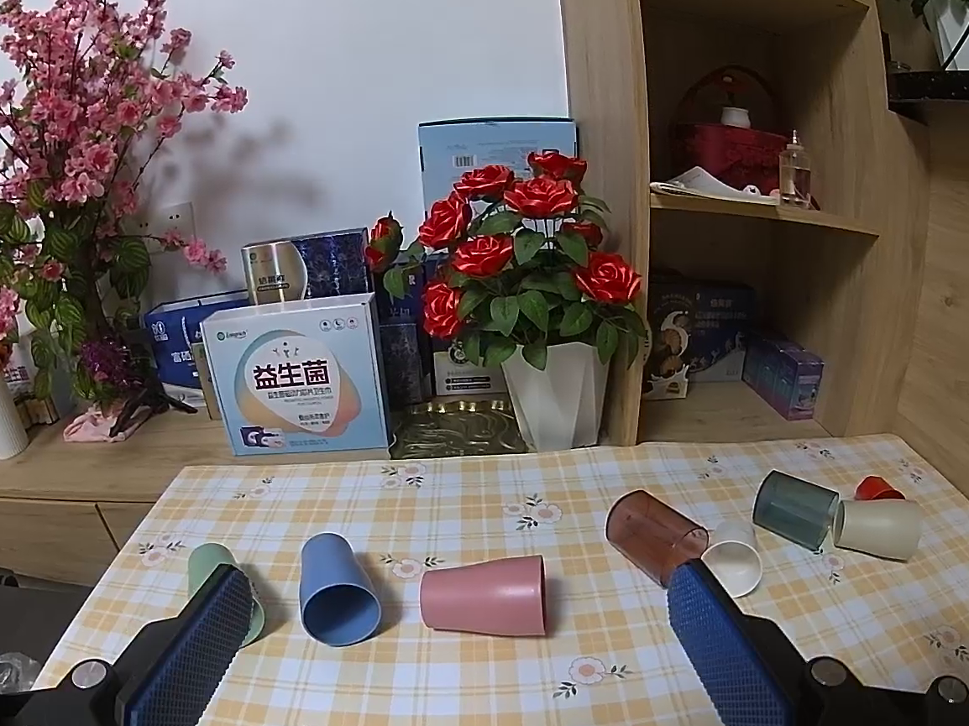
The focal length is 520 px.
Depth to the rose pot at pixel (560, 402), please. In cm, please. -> 69.7 cm
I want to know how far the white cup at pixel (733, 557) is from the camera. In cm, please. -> 43.6 cm
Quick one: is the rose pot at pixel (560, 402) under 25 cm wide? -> yep
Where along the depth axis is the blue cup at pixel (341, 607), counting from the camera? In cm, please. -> 46.3 cm
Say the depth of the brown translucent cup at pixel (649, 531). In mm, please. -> 465 mm
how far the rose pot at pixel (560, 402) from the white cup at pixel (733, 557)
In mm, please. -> 329 mm
